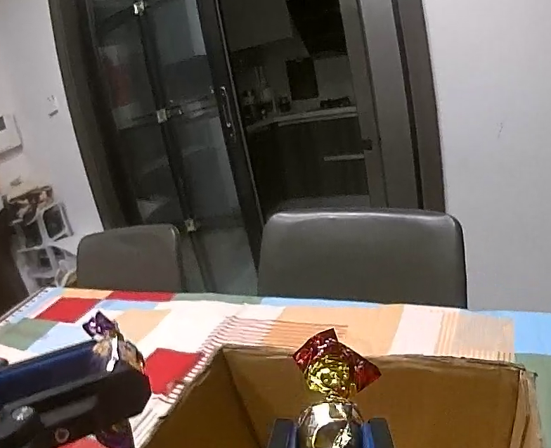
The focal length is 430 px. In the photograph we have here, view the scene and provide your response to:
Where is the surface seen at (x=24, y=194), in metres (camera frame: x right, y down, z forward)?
(-1.322, -0.218, 2.017)

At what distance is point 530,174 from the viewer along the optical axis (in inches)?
43.44

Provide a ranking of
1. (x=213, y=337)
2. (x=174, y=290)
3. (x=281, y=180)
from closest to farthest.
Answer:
1. (x=213, y=337)
2. (x=174, y=290)
3. (x=281, y=180)

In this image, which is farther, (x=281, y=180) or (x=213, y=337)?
(x=281, y=180)

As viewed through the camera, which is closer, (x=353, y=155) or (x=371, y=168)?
(x=371, y=168)

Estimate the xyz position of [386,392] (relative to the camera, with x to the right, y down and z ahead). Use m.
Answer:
(0.076, 0.115, 0.275)

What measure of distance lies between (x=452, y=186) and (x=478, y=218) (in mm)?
128

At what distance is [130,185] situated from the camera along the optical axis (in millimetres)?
2016

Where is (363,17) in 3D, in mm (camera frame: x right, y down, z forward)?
(281, -743, 1389)

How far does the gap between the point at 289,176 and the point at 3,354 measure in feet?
10.26

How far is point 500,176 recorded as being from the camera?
1.15 metres

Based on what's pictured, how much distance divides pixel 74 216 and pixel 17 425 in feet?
7.33

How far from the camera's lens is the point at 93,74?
1832 millimetres

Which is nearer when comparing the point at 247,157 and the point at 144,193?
the point at 247,157

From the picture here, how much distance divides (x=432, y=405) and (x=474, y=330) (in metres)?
0.28

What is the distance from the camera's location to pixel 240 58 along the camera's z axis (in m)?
3.72

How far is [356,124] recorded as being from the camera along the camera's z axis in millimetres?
3315

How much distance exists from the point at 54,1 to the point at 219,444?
6.859ft

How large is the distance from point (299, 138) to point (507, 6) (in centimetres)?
264.9

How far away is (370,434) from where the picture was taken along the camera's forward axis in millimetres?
98

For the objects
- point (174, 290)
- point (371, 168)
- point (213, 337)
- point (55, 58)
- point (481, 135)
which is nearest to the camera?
point (213, 337)

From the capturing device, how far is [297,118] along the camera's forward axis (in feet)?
11.42

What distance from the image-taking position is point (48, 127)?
1.95m
